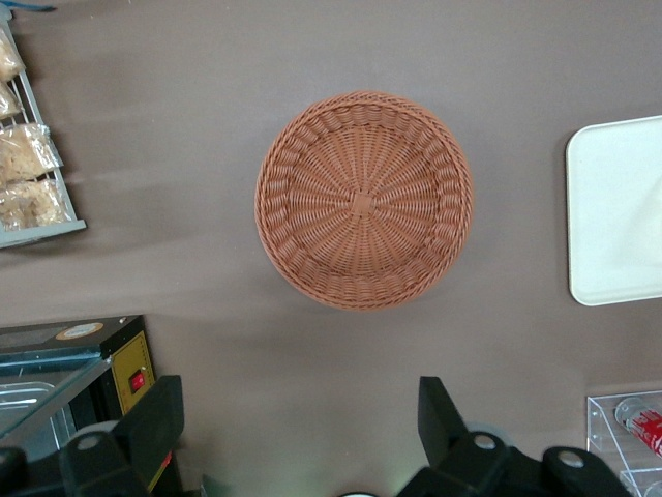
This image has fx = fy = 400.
### What's the depth of the tray at (617, 207) in this frame (millimetres)? It may not be in the frame, in which case answer "missing".
approximately 582 millimeters

### Could you estimate how far the basket is from the camera (millimetres)? It may not be in the frame, in which case answer "missing".
approximately 581 millimeters

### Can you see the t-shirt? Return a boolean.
false

### Check if the point at (510, 399) is closer to camera than the point at (314, 17). Return a boolean.
false

